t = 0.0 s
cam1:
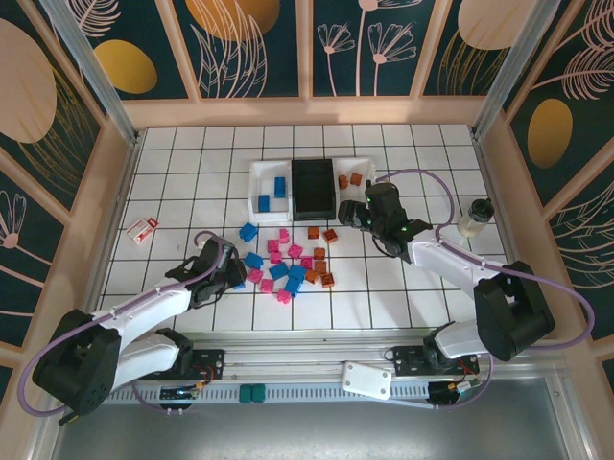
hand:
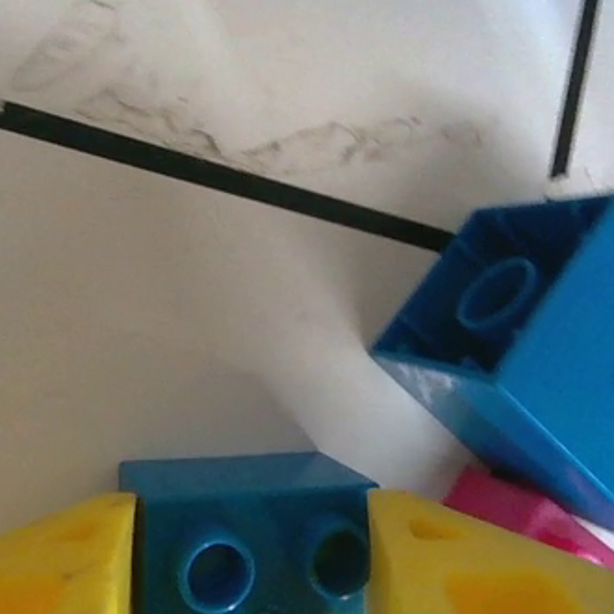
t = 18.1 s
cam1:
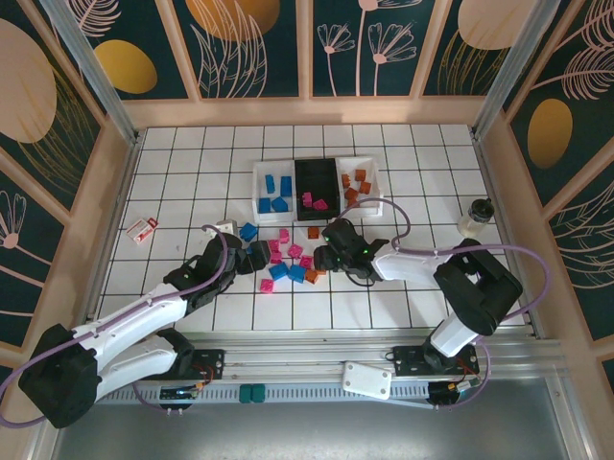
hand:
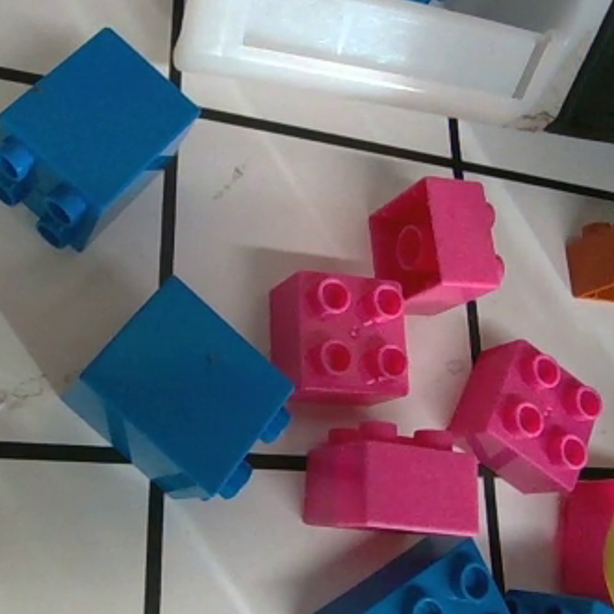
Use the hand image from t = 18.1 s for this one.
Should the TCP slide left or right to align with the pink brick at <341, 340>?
right
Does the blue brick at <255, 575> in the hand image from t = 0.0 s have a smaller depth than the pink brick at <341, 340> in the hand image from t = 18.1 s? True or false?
true
